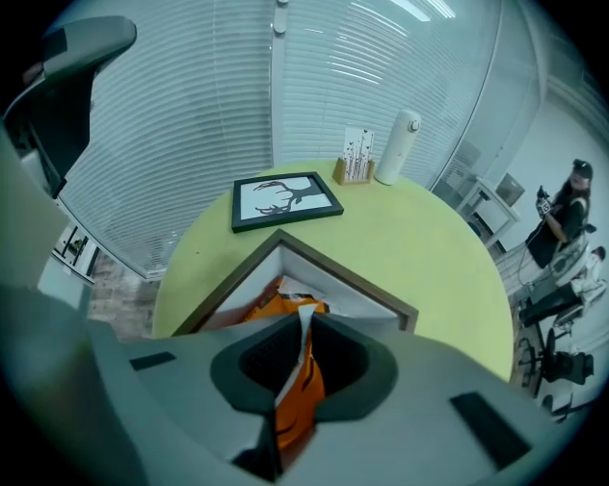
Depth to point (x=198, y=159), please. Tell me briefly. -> 14.6 inches.
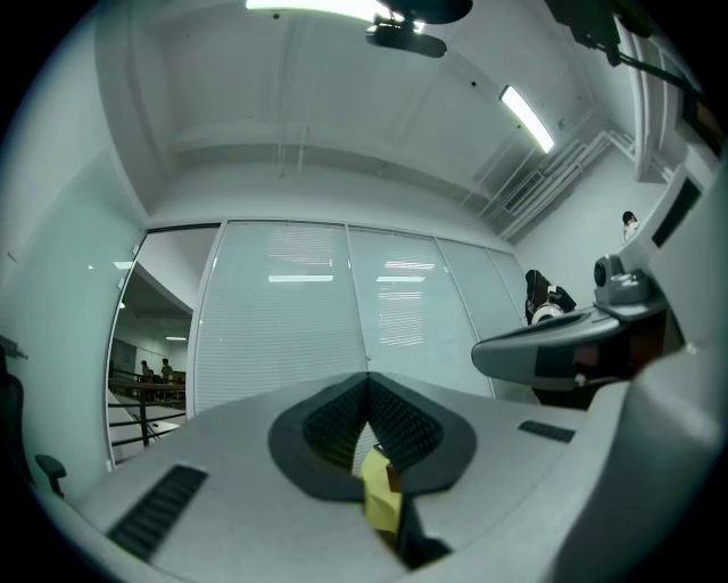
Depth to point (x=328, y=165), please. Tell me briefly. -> 77.4 inches.
